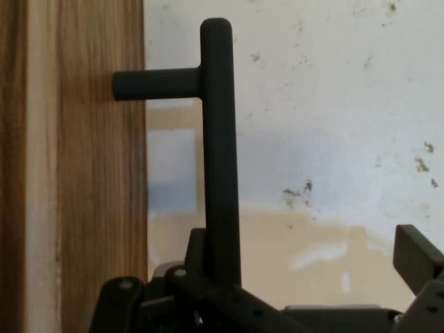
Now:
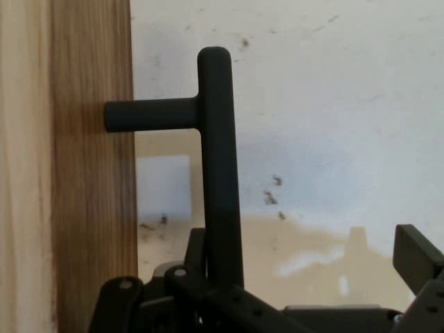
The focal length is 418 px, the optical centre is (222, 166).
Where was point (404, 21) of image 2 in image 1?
out of view
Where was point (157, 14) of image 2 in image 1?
out of view
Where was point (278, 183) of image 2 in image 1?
[429, 150]
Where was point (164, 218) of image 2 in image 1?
[309, 183]
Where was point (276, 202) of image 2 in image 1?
[427, 170]
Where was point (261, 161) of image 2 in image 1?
[411, 127]
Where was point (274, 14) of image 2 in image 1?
out of view
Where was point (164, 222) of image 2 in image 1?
[309, 187]
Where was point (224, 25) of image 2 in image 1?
out of view
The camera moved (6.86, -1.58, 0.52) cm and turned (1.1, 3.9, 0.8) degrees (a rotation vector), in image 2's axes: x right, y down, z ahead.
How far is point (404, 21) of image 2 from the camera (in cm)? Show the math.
In image 1: out of view, so can't triangulate
Estimated depth ≈ 25.0 cm
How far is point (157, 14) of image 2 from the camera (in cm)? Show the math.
In image 1: out of view, so can't triangulate
Estimated depth ≈ 25.9 cm
